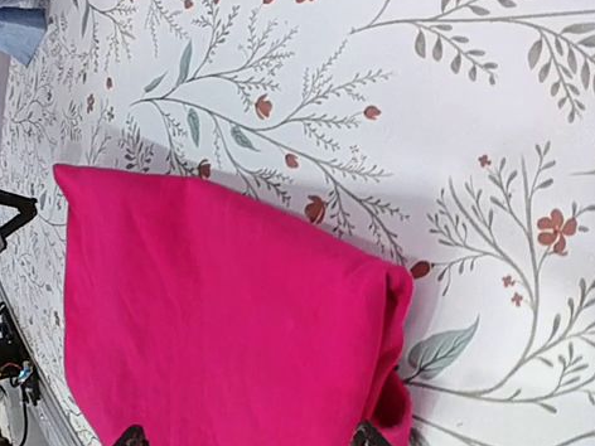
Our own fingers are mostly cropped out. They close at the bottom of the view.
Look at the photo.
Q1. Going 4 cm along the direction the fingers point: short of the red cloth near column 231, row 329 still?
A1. Yep.

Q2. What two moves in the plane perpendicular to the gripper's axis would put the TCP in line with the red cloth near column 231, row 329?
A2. 0.6 cm to the left and 3.7 cm down.

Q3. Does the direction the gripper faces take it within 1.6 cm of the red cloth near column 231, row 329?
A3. Nope.

